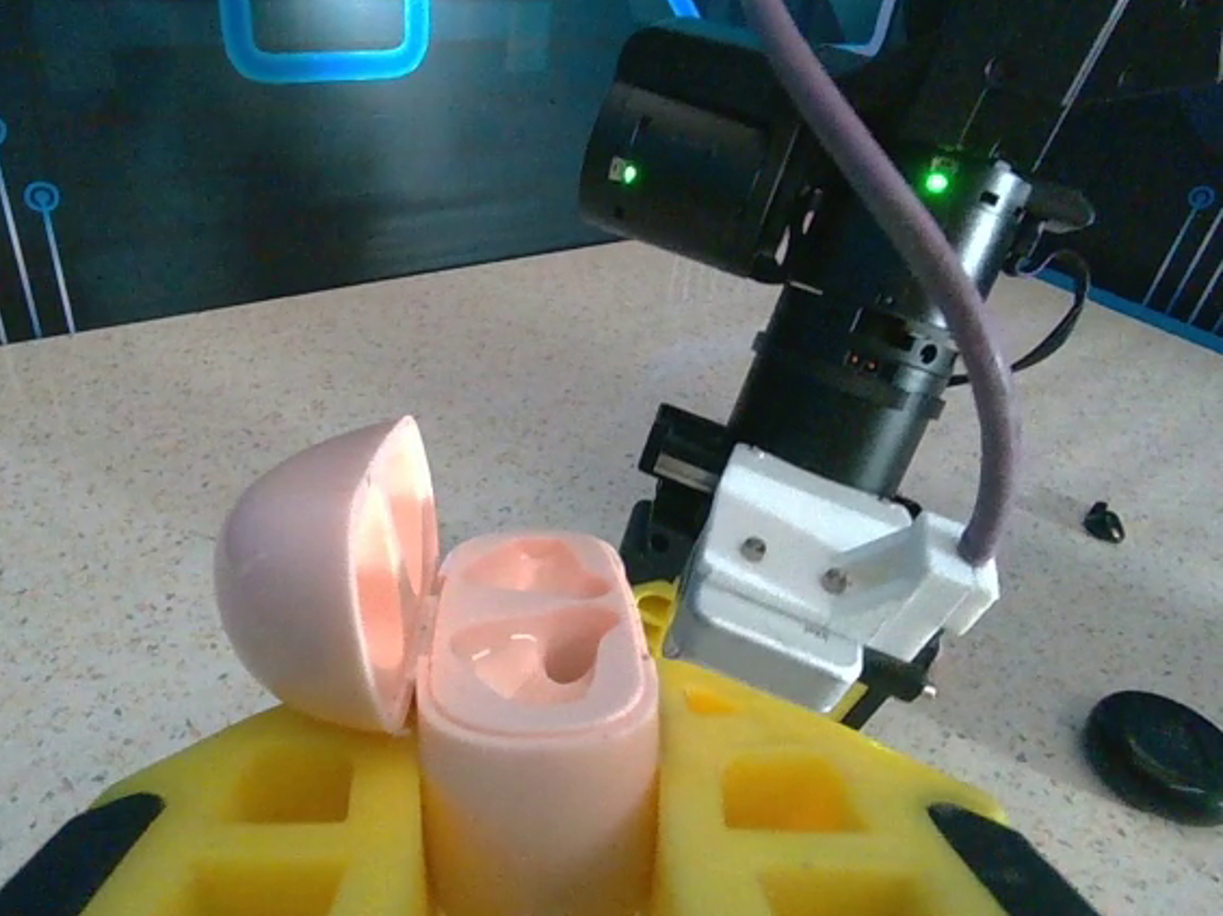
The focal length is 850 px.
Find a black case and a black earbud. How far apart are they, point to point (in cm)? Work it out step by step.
Black case: pixel (1165, 752), depth ~ 29.5 cm
Black earbud: pixel (1105, 518), depth ~ 42.8 cm
Offset in the image plane ~ 9.5 cm
Depth offset = 42.8 - 29.5 = 13.3 cm
Straight-line distance = sqrt(offset in the image plane**2 + depth offset**2) = sqrt(9.5**2 + 13.3**2) = 16.3 cm
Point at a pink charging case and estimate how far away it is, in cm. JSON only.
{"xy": [535, 748], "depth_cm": 6.0}
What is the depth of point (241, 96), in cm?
50.8
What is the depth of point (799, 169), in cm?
24.5
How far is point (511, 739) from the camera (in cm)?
6.1
